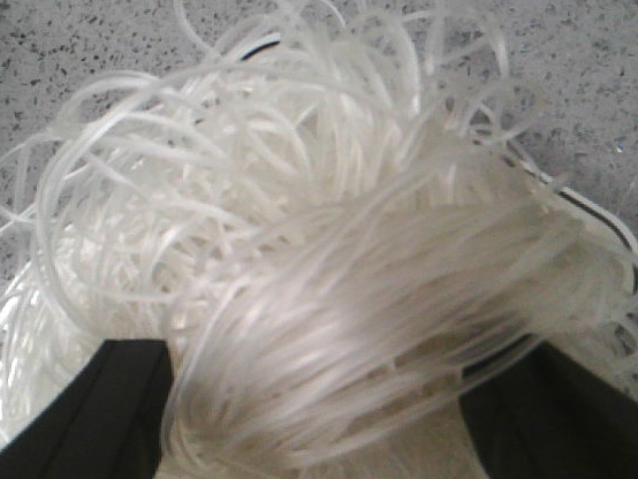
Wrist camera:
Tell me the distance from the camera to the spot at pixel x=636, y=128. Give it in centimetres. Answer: around 20.9 cm
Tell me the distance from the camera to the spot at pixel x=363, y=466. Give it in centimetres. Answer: around 10.7 cm
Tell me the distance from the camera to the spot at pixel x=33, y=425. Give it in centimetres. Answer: around 8.0 cm
